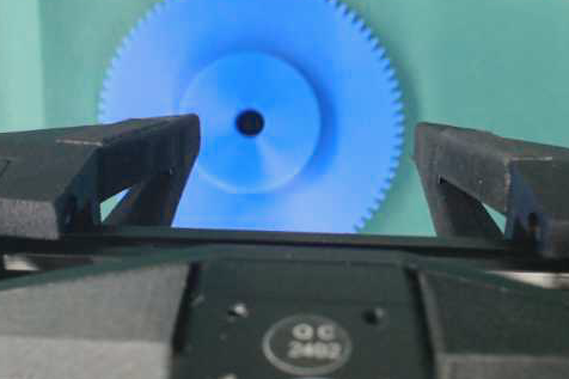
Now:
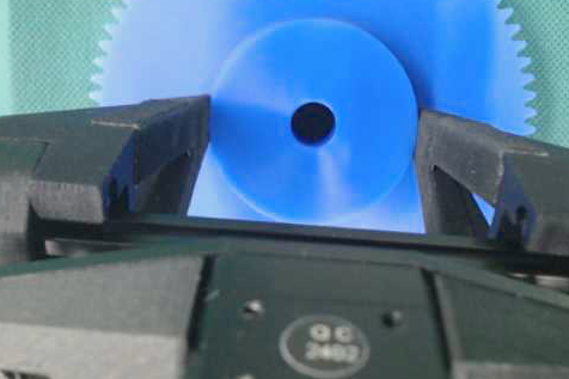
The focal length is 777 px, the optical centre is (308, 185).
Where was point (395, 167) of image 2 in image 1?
[312, 138]
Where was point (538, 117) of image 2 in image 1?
[406, 109]
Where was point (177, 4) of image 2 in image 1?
[169, 38]
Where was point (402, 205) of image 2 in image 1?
[319, 169]
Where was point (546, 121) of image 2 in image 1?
[412, 112]
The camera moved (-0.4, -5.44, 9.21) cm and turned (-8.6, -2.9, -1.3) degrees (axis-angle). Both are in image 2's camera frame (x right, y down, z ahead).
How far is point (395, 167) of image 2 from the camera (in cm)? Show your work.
In image 1: (312, 138)
Lens distortion: small
Corrected for the turn = (312, 138) rotated by (8.6, 2.9, 1.3) degrees = (354, 19)
Parallax in y = 19 - 167 = -148 px
Pixels from centre = 19 - 185 = -166 px
Depth = (focal length * move down - pixels from centre * move ahead) / parallax = (777 * (-5.44) - (-166) * 9.21) / (-148) = (-4226.88 - (-1528.86)) / (-148) = -2698.02 / (-148) = 18.2 cm
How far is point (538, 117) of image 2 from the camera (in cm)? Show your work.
In image 1: (406, 109)
Lens distortion: small
Corrected for the turn = (406, 109) rotated by (8.6, 2.9, 1.3) degrees = (453, -10)
Parallax in y = -10 - 117 = -127 px
Pixels from centre = -10 - 185 = -195 px
Depth = (focal length * move down - pixels from centre * move ahead) / parallax = (777 * (-5.44) - (-195) * 9.21) / (-127) = (-4226.88 - (-1795.95)) / (-127) = -2430.93 / (-127) = 19.1 cm
